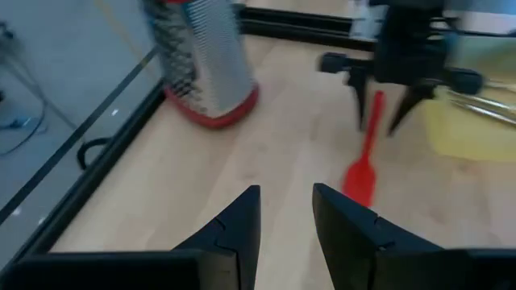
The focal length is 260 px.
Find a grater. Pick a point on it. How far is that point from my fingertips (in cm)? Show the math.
Where the fingertips would meet: at (284, 193), depth ≈ 11.0 cm
Grater: at (201, 65), depth ≈ 32.4 cm
Forward = object depth − fingertip depth = 32.4 − 11.0 = 21.4 cm
Right of the fingertips ≈ -8.2 cm
Down from the fingertips ≈ -12.1 cm
Straight-line distance = √(forward² + right² + down²) = √(21.4² + (-8.2)² + (-12.1)²) = 25.9 cm
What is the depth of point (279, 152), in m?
0.377
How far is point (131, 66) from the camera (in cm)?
190.0
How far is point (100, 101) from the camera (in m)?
1.710
